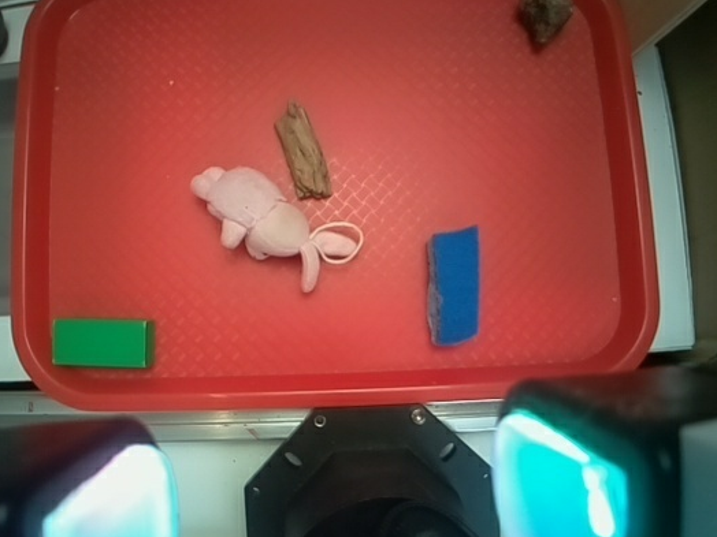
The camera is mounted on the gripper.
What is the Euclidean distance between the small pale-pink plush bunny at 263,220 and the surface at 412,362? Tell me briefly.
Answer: About 12.5 cm, straight-line.
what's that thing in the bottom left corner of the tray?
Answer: it's a green rectangular block.
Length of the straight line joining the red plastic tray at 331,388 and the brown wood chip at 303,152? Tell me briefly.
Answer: Just about 14.7 cm.
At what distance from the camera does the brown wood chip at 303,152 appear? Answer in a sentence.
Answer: It's roughly 28.4 cm from the lens.
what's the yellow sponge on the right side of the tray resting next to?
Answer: the sponge on the right side isn't yellow, it's blue with a greyish side, and nothing is right next to it.
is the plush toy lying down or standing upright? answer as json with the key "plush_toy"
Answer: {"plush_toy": "lying down"}
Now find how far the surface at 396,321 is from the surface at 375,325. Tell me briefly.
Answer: approx 1.3 cm
